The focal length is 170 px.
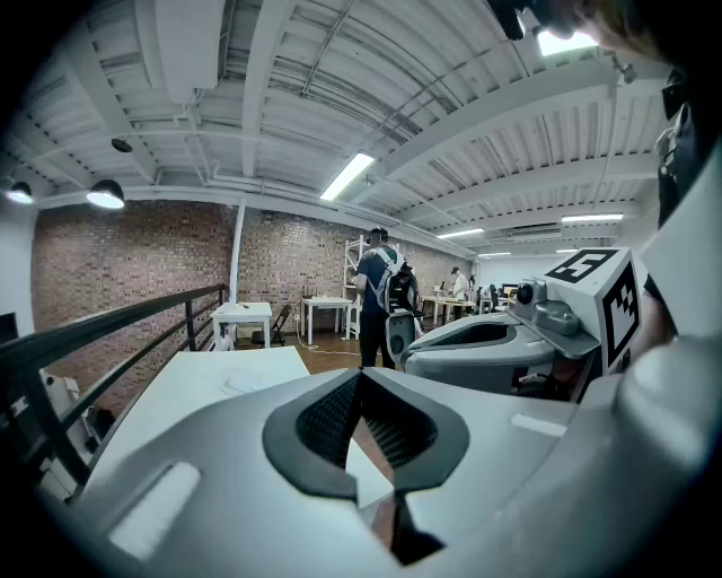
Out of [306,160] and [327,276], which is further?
[327,276]

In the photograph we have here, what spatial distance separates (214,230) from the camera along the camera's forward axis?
83.43 inches

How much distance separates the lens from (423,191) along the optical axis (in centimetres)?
281.4

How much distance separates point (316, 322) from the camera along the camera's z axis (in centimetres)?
294.8

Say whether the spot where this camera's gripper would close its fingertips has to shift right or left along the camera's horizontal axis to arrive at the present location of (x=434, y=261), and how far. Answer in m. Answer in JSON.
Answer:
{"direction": "right", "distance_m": 2.012}

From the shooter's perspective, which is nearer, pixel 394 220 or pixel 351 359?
pixel 351 359

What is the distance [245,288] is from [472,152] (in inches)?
150.26

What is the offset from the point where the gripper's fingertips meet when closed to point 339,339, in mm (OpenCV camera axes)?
(-375, 873, 2785)

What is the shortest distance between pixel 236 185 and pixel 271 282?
162.6 cm

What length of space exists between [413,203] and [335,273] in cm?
223.5

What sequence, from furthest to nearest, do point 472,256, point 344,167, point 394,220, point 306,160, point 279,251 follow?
1. point 472,256
2. point 394,220
3. point 279,251
4. point 306,160
5. point 344,167

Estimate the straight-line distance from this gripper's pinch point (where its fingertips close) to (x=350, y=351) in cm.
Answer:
259.2

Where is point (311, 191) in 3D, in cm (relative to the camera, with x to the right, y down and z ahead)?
(-78.6, -156.2, 252.5)

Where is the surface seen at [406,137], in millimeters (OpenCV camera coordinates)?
(556, -1781, 1604)

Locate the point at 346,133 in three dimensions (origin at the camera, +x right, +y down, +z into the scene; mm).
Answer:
(-152, -1794, 1598)

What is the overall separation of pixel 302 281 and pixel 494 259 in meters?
5.198

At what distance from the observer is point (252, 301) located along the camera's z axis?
8.117 feet

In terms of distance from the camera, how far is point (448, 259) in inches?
182.12

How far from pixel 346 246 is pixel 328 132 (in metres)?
1.922

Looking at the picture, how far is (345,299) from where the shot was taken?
3033mm

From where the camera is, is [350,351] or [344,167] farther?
[350,351]

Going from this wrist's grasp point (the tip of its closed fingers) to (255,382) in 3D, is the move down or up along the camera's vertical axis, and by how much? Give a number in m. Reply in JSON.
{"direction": "down", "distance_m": 0.315}

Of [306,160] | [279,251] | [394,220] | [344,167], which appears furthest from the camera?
[394,220]

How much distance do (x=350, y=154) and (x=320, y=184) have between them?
926mm

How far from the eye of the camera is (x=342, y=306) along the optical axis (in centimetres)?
271.3

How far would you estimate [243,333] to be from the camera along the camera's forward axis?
7.426ft

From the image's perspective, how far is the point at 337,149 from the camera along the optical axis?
6.130 ft
